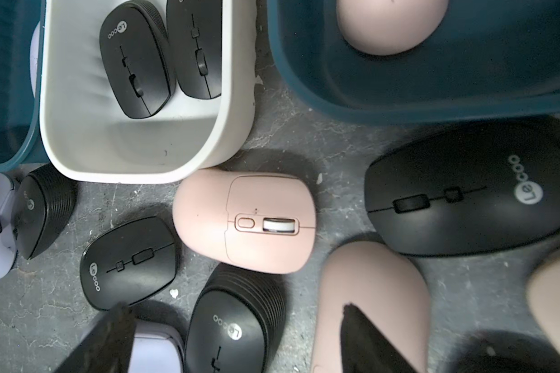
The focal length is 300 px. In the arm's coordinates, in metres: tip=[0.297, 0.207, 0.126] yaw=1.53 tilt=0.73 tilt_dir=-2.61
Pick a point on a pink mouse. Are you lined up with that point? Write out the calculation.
Pink mouse: at (244, 216)
Spot straight below the gripper: (318, 250)
Gap right in the picture ~ -0.037 m
Gap up in the picture ~ 0.022 m
Picture right, in the arm's axes = (cos(yaw), sin(yaw)) = (cos(1.53), sin(1.53)) = (0.041, 0.999)
Picture up, in the arm's axes = (-sin(yaw), cos(yaw)) = (-0.999, 0.041)
Move = gap right * picture right + gap up * picture up = -0.037 * (0.041, 0.999) + 0.022 * (-0.999, 0.041) = (-0.023, -0.036) m
Target = tip + move = (0.297, 0.207) + (-0.023, -0.036) = (0.274, 0.171) m
Length of the move = sqrt((-0.023)**2 + (-0.036)**2) = 0.043 m
Lined up (within 0.02 m)? 0.043 >= 0.02, so no
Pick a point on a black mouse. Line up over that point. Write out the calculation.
Black mouse: at (239, 312)
Spot straight below the gripper: (318, 250)
Gap right in the picture ~ -0.044 m
Gap up in the picture ~ -0.034 m
Picture right, in the arm's axes = (cos(yaw), sin(yaw)) = (cos(1.53), sin(1.53)) = (0.041, 0.999)
Picture up, in the arm's axes = (-sin(yaw), cos(yaw)) = (-0.999, 0.041)
Move = gap right * picture right + gap up * picture up = -0.044 * (0.041, 0.999) + (-0.034) * (-0.999, 0.041) = (0.032, -0.045) m
Target = tip + move = (0.297, 0.207) + (0.032, -0.045) = (0.329, 0.162) m
Length of the move = sqrt(0.032**2 + (-0.045)**2) = 0.055 m
Lined up before moving (within 0.02 m)? 0.055 >= 0.02, so no
